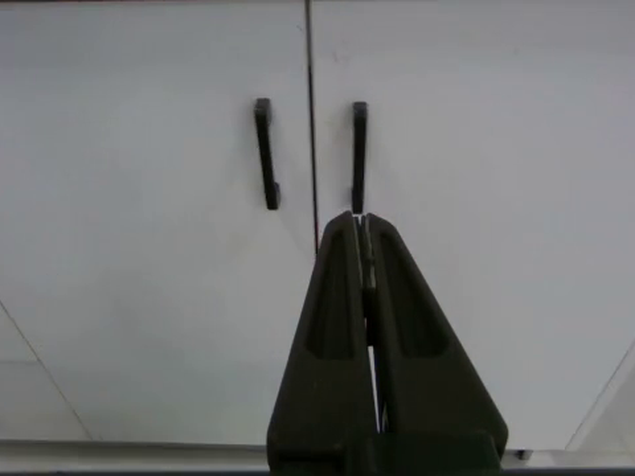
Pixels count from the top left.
1. How far is the surface at (191, 73) from the surface at (307, 234), in m? Digits only.
0.194
2. What is the depth value of the surface at (543, 172), in m? Digits only.
0.407
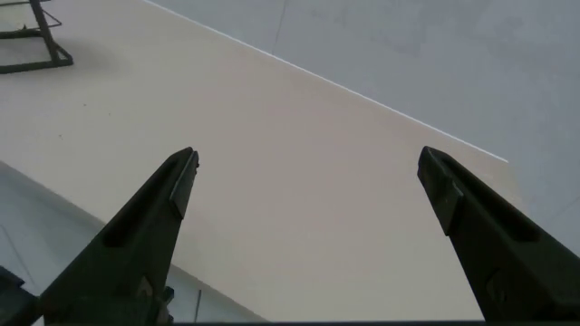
3. How far is the surface at (422, 254) from the surface at (63, 148), in m? Digits only.
0.435
4. What is the depth value of the surface at (422, 254), in m? Digits only.
0.347
